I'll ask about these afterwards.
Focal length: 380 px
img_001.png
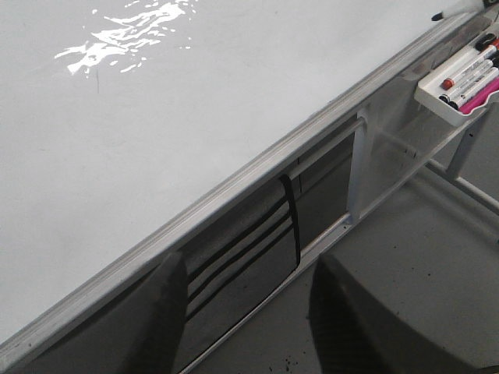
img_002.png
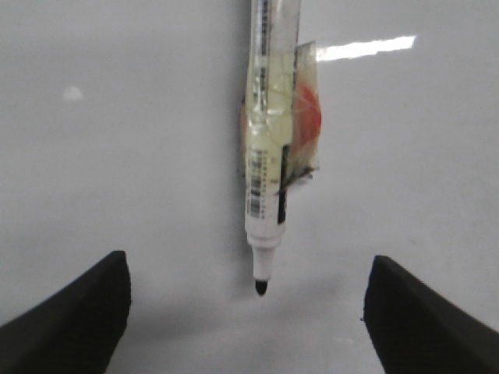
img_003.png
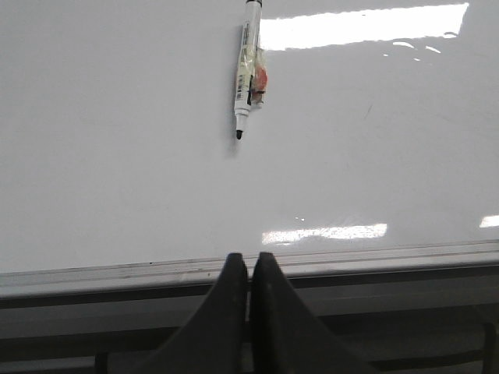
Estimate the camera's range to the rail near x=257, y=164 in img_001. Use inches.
About 13.9 inches.
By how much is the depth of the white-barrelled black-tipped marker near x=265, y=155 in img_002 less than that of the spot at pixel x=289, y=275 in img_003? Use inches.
7.5 inches.
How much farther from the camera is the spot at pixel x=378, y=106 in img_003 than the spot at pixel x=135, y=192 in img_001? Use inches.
2.0 inches.
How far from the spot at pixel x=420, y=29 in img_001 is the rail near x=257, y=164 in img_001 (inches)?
About 9.0 inches.
